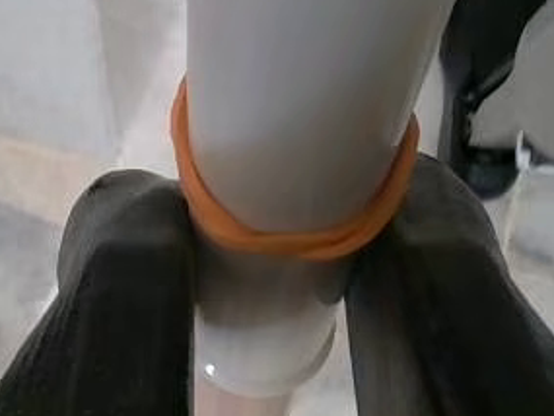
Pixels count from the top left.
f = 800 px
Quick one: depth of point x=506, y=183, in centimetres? 63.6 cm
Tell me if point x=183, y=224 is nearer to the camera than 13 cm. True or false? true
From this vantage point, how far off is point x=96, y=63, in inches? 26.8 in
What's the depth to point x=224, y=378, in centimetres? 10.5 cm
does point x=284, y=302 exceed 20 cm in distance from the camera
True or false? false
